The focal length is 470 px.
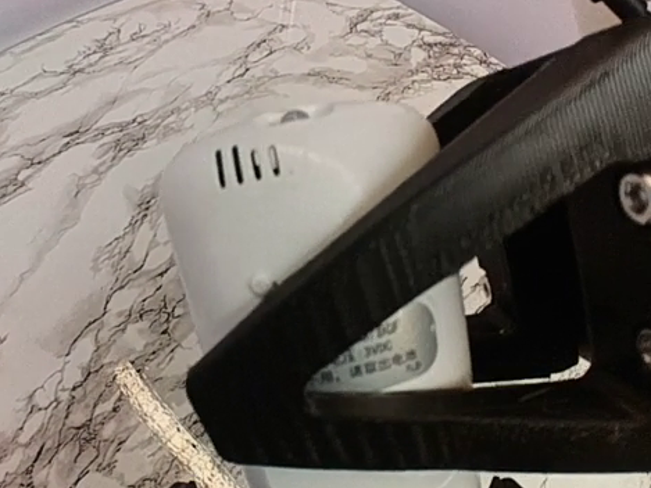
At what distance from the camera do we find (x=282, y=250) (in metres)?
0.062

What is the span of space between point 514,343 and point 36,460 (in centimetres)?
24.8

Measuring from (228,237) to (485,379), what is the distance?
2.51 inches

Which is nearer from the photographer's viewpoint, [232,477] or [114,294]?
[232,477]

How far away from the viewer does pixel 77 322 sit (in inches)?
10.03

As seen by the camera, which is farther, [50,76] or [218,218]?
[50,76]

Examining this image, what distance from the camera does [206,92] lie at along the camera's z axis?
1.274 feet

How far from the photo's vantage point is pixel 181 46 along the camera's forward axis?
0.426 metres

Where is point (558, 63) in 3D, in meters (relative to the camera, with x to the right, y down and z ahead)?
(0.031, -0.024, 0.054)

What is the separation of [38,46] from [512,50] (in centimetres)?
54.8

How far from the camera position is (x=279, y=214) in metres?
0.061

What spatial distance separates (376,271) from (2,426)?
26.6 cm

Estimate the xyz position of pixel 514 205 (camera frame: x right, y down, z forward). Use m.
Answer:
(0.021, -0.004, 0.049)

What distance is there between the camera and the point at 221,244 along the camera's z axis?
0.208ft

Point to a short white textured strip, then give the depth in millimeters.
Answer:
[178,438], 228 millimeters

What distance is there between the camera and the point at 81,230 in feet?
0.956

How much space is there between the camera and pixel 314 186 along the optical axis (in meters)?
0.061

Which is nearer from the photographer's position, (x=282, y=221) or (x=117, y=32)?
(x=282, y=221)

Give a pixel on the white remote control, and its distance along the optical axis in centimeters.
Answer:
(303,228), 6.1 centimeters
